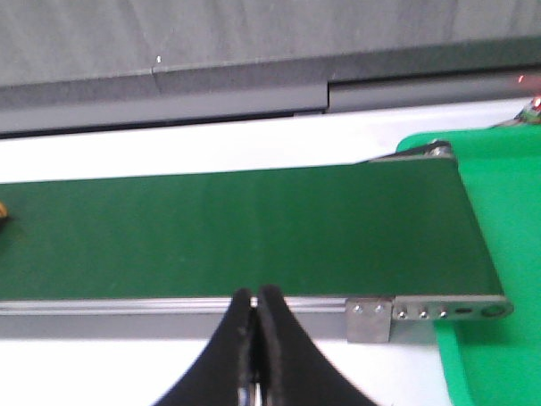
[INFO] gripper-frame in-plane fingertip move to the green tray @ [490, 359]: right: 0.182m; down: 0.166m
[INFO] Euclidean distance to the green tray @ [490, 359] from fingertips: 0.307m
